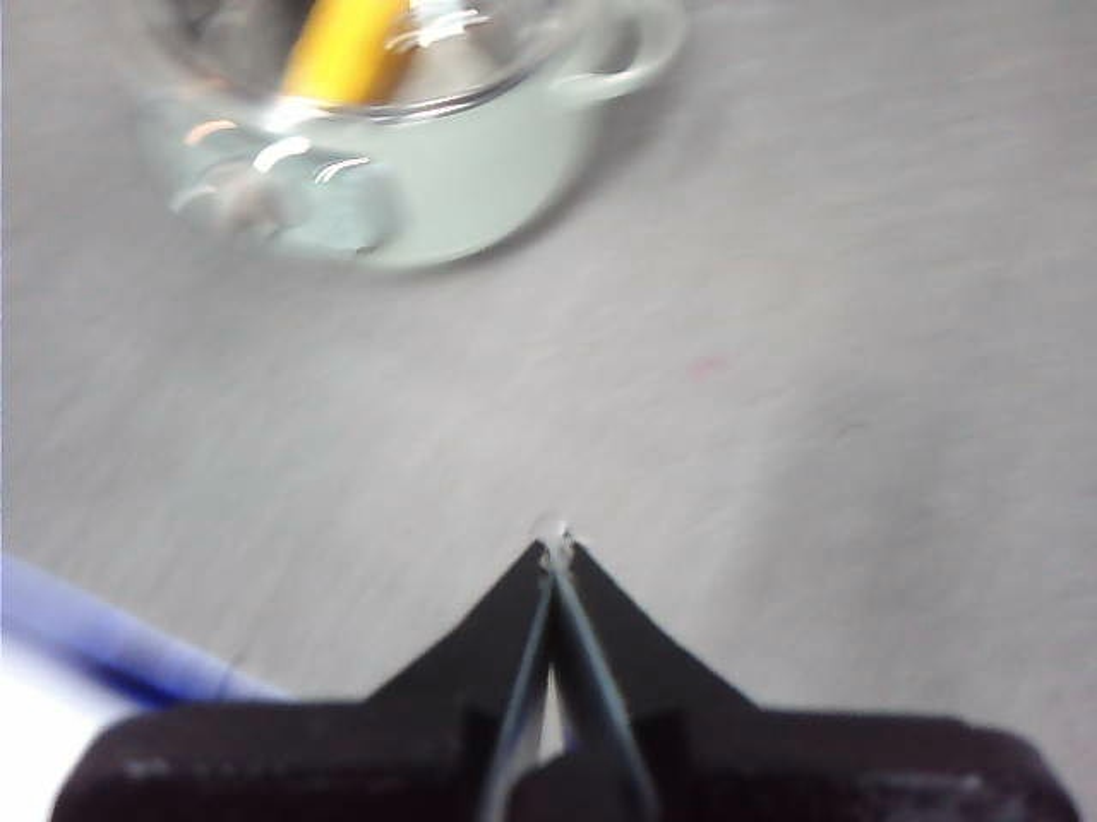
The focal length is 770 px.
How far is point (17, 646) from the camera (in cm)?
36.8
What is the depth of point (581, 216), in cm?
47.9
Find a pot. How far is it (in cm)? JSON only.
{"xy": [429, 170], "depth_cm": 35.5}
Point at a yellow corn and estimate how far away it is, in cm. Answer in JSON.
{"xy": [343, 45], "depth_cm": 40.3}
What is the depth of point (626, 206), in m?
0.485
